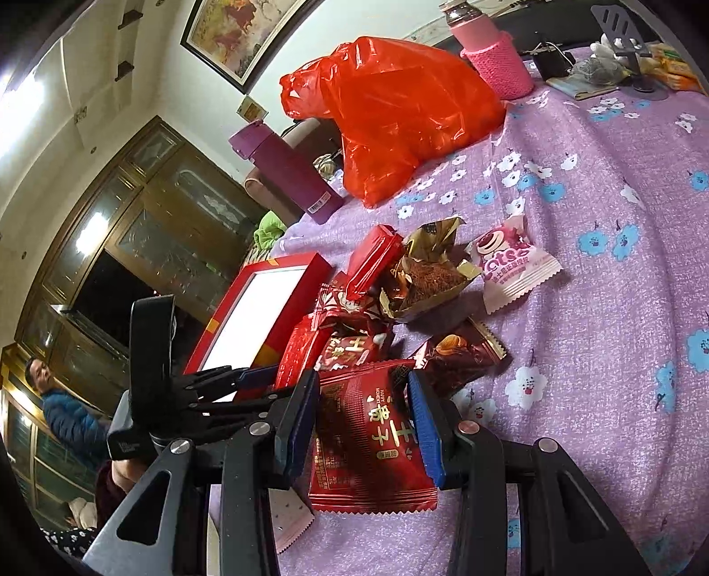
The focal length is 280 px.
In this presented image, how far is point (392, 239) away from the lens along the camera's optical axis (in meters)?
0.205

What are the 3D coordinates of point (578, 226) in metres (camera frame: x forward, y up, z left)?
(0.137, 0.044, -0.149)

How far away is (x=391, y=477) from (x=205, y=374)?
213 millimetres

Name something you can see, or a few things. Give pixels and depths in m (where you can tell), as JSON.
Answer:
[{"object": "pink-and-white sachet", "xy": [512, 266], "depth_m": 0.140}, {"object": "pink knitted-sleeve bottle", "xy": [494, 50]}, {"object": "gold crumpled wrapper", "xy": [426, 274], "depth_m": 0.162}]

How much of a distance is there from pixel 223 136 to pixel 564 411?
11.163 feet

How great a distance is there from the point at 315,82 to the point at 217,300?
3.140m

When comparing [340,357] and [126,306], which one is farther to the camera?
[126,306]

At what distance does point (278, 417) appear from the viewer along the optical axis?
0.084 metres

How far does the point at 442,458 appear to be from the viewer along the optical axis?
0.063 meters

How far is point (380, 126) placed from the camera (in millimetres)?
300

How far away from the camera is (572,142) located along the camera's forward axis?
165 millimetres

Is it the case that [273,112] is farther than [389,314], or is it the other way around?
[273,112]

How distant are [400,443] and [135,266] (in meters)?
3.303

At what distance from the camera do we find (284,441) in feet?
0.230

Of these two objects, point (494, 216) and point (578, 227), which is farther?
point (494, 216)

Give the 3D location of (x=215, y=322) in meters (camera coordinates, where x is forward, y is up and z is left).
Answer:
(0.474, -0.062, 0.264)

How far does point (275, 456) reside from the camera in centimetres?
6.6

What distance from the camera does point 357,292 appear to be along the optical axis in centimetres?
20.9
